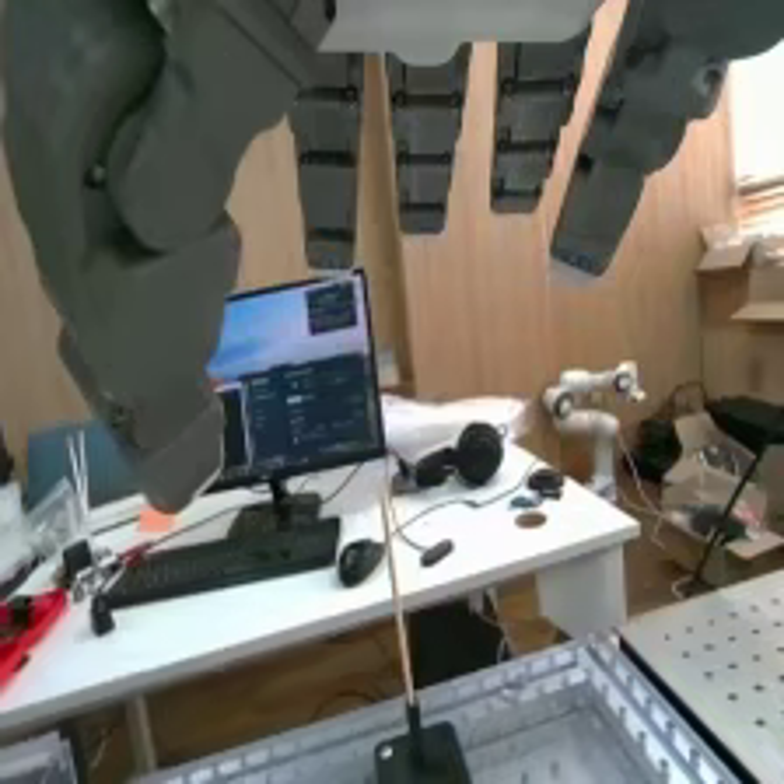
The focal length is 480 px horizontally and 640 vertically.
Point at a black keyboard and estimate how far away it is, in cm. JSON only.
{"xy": [229, 561], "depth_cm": 93.1}
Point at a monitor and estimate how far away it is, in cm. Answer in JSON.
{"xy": [292, 369], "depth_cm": 108.1}
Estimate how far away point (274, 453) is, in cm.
107.8
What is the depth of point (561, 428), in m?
2.64
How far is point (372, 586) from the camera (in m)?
0.80
